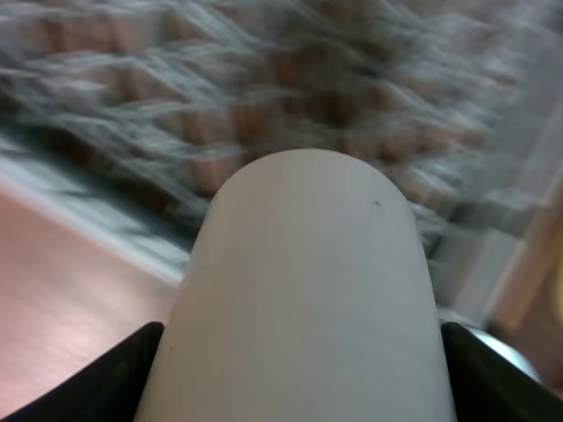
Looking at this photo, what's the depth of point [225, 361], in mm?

68

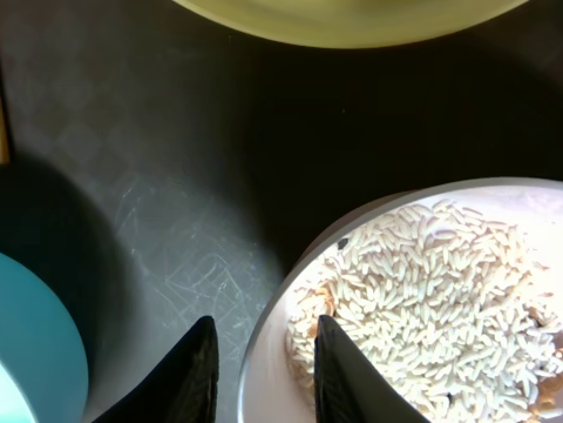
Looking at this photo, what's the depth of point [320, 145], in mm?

129

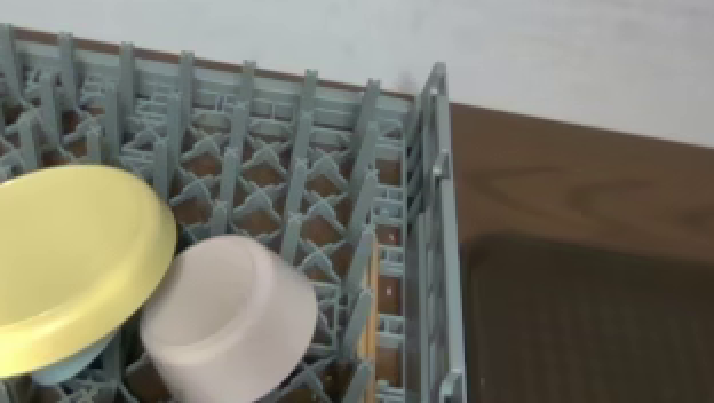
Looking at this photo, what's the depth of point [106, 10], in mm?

712

